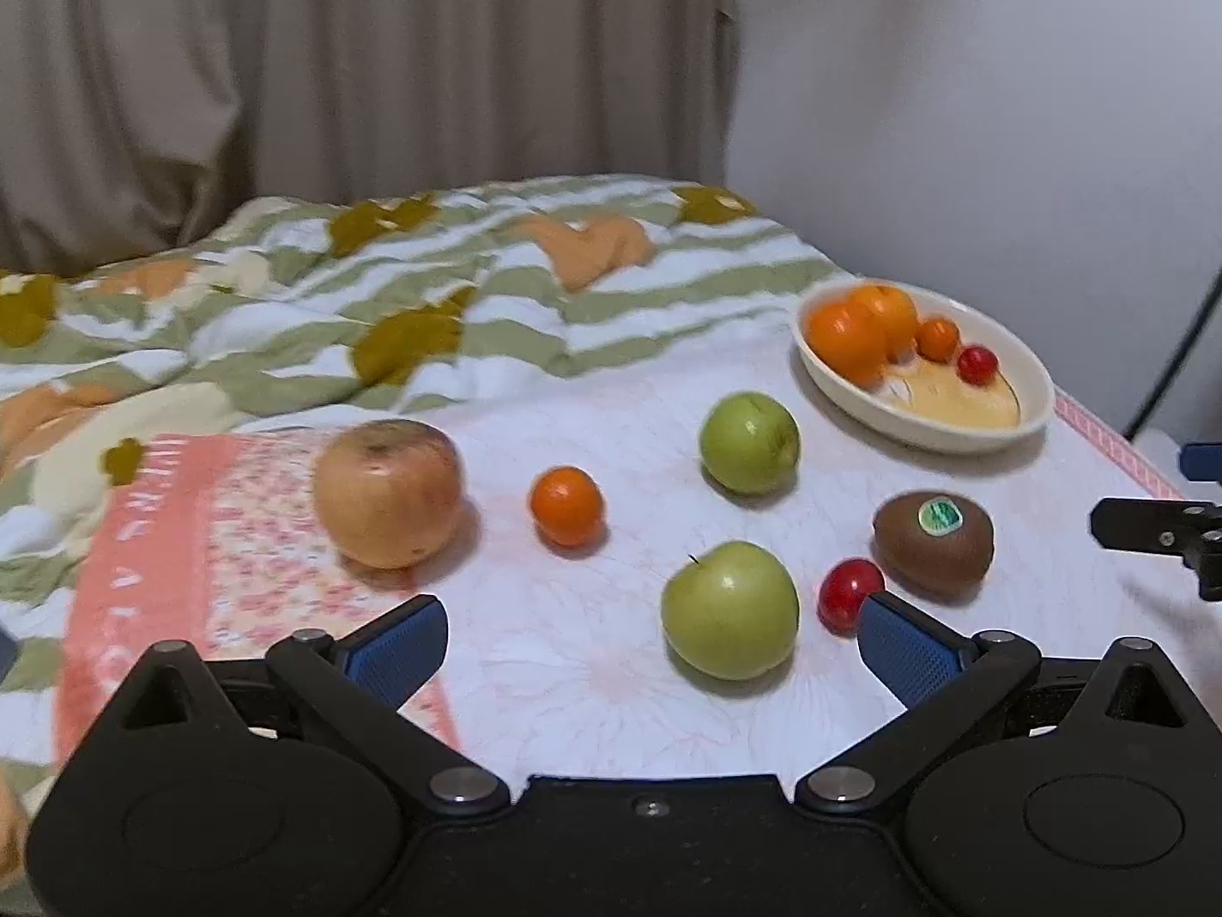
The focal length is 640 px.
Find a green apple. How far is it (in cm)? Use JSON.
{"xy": [731, 609], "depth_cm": 22.9}
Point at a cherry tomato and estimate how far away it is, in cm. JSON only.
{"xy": [856, 578], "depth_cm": 26.6}
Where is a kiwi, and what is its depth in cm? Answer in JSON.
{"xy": [936, 543], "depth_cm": 27.5}
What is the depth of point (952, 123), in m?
0.87
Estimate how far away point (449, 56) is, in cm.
112.8
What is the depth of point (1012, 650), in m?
0.09
